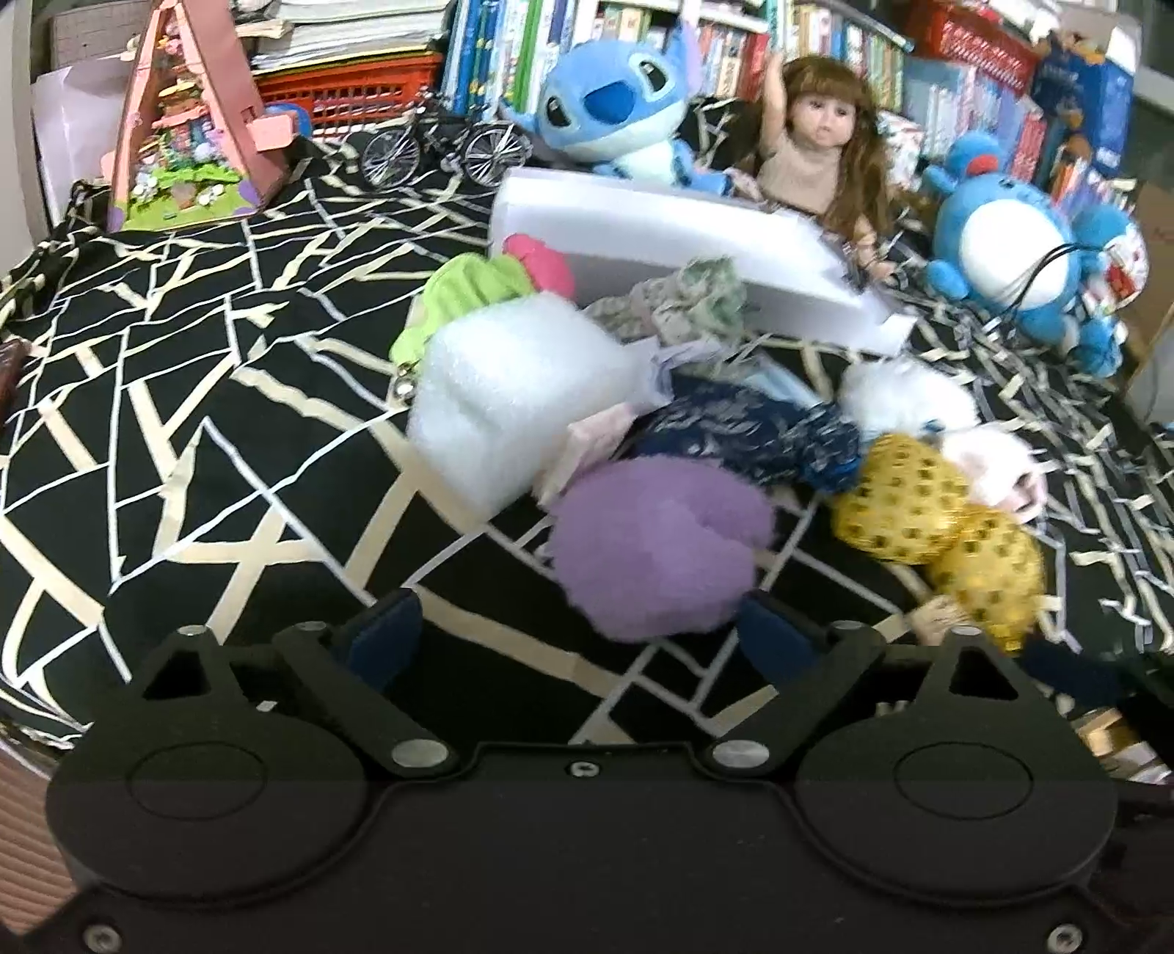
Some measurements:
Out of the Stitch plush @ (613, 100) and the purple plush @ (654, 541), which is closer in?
the purple plush
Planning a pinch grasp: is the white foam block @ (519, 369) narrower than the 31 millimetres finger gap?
no
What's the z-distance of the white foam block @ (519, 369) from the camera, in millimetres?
approx. 162 millimetres
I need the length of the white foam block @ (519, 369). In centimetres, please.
approx. 7.3 centimetres
